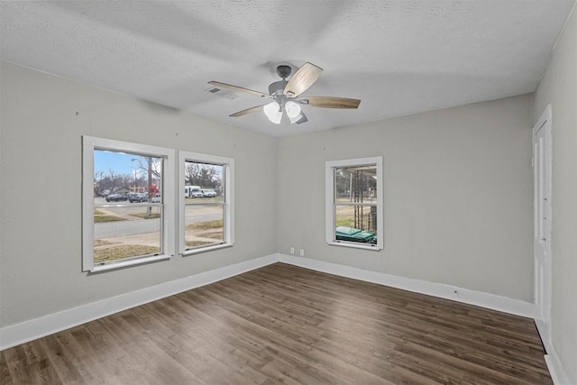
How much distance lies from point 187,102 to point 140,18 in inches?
68.9

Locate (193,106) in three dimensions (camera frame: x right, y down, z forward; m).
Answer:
(-1.36, -1.22, 3.77)

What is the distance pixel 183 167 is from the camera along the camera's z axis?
12.9 ft

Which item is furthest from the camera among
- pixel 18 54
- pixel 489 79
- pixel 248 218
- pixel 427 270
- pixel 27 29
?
pixel 248 218

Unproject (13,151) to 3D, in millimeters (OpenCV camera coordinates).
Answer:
(-2635, -389, 2531)

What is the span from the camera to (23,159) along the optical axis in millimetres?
2594

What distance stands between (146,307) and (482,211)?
4.50 meters

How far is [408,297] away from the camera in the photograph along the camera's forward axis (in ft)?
12.2

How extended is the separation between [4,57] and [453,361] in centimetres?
480

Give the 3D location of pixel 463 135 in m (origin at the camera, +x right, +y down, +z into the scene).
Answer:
(2.37, -0.77, 3.56)

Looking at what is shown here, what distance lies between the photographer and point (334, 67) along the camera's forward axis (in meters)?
2.55

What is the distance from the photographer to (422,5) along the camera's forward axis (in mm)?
1719

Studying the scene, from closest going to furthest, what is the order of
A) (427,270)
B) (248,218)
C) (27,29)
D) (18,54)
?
(27,29)
(18,54)
(427,270)
(248,218)

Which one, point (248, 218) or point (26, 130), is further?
point (248, 218)

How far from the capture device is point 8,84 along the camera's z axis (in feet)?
8.16

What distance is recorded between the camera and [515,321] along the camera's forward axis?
299 centimetres

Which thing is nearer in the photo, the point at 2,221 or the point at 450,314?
the point at 2,221

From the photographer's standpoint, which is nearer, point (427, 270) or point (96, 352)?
point (96, 352)

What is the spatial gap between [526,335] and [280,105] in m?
3.43

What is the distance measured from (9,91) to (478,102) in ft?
17.2

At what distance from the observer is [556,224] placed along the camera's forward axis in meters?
2.10

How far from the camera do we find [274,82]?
108 inches

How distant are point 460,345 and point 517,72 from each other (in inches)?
108
